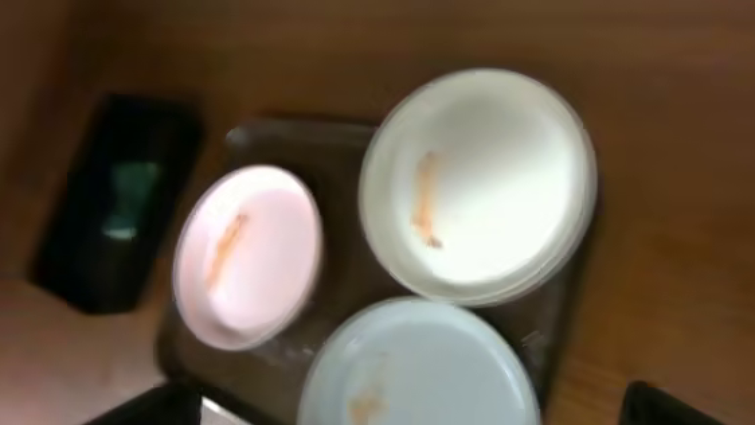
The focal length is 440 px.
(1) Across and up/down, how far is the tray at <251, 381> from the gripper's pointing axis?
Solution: 15.4 cm left, 23.1 cm down
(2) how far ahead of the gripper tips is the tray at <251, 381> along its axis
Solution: 25.7 cm
